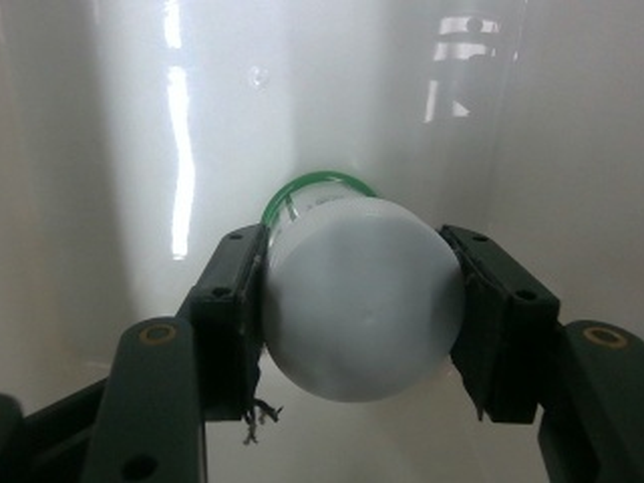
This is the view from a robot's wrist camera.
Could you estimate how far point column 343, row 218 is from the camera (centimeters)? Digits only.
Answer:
8.0
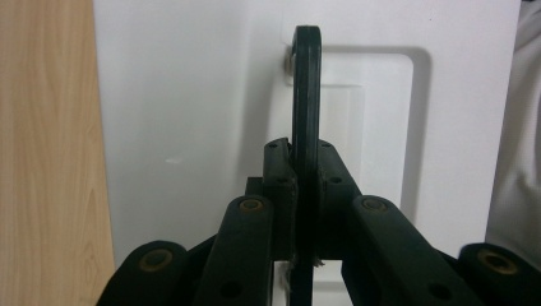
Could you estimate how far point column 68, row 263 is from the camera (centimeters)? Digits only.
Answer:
37.7
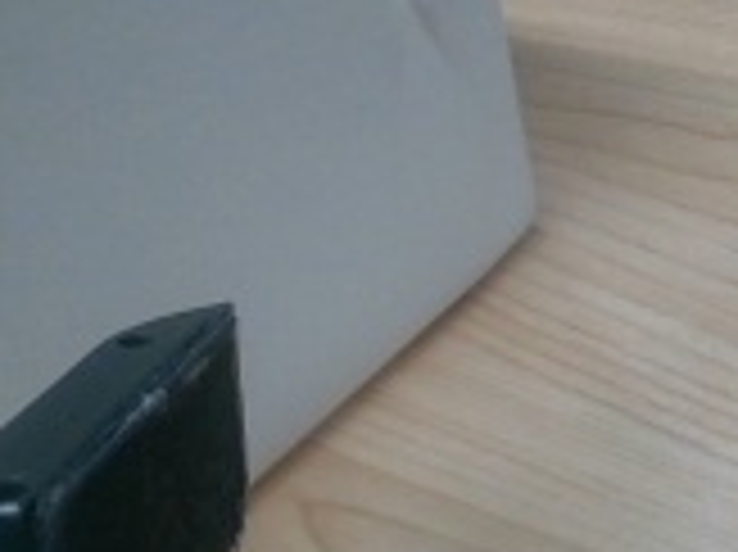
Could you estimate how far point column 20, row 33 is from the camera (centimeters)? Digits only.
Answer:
12.7
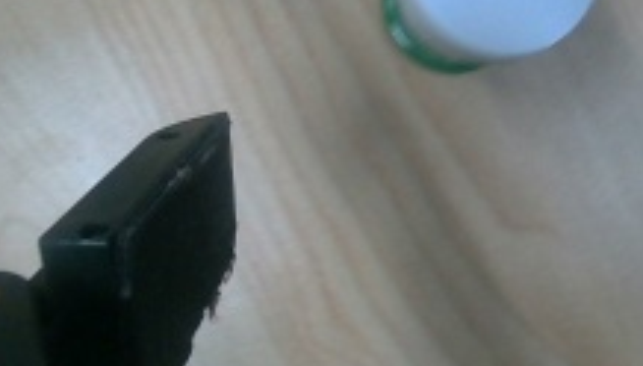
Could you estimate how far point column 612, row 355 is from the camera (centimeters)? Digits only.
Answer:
18.8
